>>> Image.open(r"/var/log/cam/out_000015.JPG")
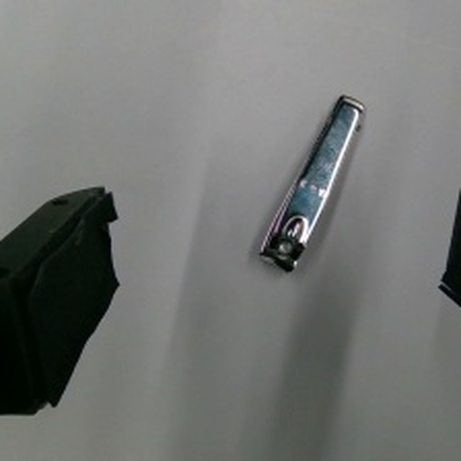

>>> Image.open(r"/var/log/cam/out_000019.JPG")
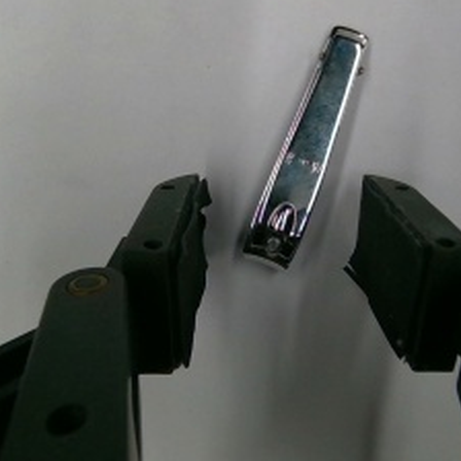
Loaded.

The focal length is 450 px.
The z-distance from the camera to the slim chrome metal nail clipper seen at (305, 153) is 10.1 cm.
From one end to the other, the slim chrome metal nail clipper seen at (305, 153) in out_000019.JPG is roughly 5.6 cm.
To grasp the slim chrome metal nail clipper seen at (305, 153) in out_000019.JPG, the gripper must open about 1.0 cm.
